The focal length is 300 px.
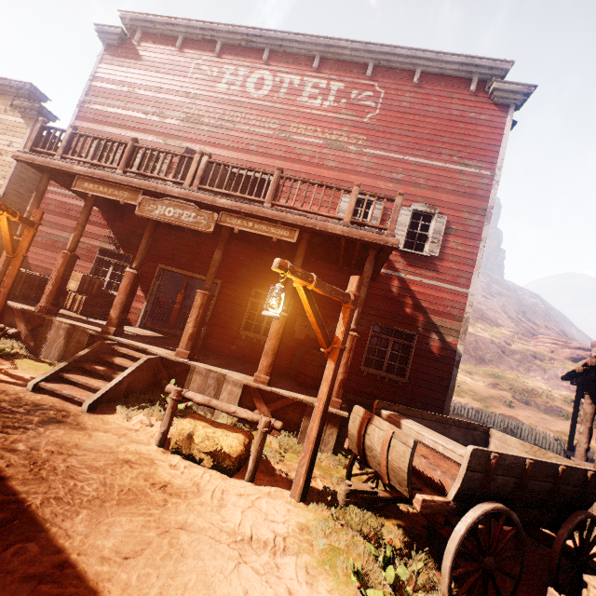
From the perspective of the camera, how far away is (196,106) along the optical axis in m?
11.4

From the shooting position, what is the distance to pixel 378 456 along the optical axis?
3508 mm

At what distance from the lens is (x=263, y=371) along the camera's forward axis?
6.72 m

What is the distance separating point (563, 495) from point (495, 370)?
41.3 metres

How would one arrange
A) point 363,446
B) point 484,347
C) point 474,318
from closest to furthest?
point 363,446 < point 484,347 < point 474,318

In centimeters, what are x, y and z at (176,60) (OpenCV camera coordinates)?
(-484, -947, 1186)

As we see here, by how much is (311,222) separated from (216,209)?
2.79m

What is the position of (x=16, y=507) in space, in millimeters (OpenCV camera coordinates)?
(-2605, 1942, 2756)

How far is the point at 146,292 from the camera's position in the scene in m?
10.4

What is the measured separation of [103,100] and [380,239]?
12.9 metres

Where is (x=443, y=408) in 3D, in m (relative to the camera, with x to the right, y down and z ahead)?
(4.26, 3.22, 8.70)

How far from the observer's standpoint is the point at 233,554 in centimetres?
294

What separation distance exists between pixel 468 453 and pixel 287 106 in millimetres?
11888

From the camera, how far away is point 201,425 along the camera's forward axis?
4637 millimetres

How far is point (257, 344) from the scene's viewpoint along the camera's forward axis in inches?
379

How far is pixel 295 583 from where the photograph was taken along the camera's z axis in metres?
2.80

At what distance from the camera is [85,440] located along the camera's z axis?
423cm

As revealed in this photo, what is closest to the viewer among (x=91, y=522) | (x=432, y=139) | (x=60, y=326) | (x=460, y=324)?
(x=91, y=522)

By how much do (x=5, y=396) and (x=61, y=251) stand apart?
4310mm

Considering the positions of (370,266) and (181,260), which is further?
(181,260)

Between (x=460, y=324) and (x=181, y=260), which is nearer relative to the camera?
(x=460, y=324)

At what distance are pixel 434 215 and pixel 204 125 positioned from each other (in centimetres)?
896

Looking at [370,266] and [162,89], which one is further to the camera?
[162,89]
